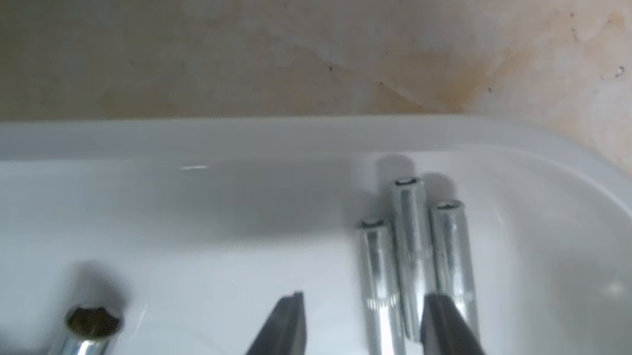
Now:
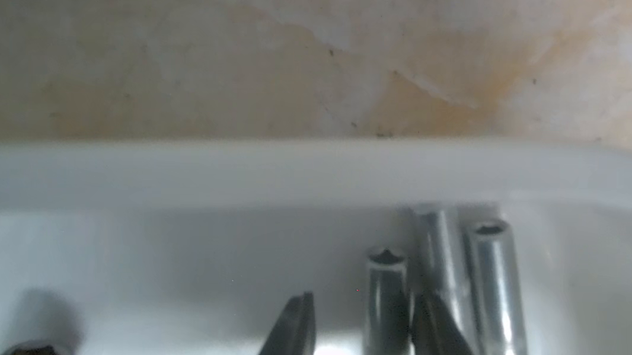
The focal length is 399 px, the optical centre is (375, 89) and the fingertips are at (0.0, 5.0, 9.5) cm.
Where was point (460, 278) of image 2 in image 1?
[425, 243]
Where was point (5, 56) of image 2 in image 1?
[72, 72]
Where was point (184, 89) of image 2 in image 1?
[214, 97]
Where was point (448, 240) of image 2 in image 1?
[417, 213]
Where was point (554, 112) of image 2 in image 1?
[505, 113]
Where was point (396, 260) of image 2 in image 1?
[378, 224]
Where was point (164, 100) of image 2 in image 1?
[198, 106]
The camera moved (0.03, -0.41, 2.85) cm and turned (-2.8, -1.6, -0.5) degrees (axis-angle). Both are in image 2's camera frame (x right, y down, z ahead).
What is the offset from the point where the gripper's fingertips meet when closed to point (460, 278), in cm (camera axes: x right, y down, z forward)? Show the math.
Same point in image 1: (425, 243)
Lens distortion: small
Without the rotation = (425, 243) rotated by (2.8, 1.6, 0.5) degrees = (434, 222)
Parallax in y = 222 - 278 = -56 px
Pixels from centre = 222 - 89 = 133 px
Depth = (focal length * move down - pixels from centre * move ahead) / parallax = (399 * (-0.41) - 133 * 2.85) / (-56) = (-163.59 - 379.05) / (-56) = -542.64 / (-56) = 9.7 cm
Right of the camera ≈ 2.1 cm
Down from the camera ≈ 4.3 cm
From the fingertips = (right, down, depth) - fingertips = (2.1, 4.3, 9.7) - (0.0, 5.0, 9.5) = (2.1, -0.7, 0.2) cm
Would the fingertips close on that exact spot? maybe
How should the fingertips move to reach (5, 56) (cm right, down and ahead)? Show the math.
Same point in image 1: (72, 72)
Lens distortion: small
Without the rotation = (72, 72) rotated by (2.8, 1.6, 0.5) degrees = (88, 50)
Parallax in x = 88 - 5 = 83 px
Pixels from centre = 88 - 375 = -287 px
Depth = (focal length * move right - pixels from centre * move ahead) / parallax = (399 * 0.03 - (-287) * 2.85) / 83 = (11.97 - (-817.95)) / 83 = 829.92 / 83 = 10.0 cm
Right of the camera = (x - centre x) * depth / focal length = (5 - 375) * 10.0 / 399 = -9.3 cm
Down from the camera = (y - centre y) * depth / focal length = (56 - 89) * 10.0 / 399 = -0.8 cm
From the fingertips = (right, down, depth) - fingertips = (-9.3, -0.8, 10.0) - (0.0, 5.0, 9.5) = (-9.3, -5.8, 0.5) cm
Would the fingertips close on that exact spot? no
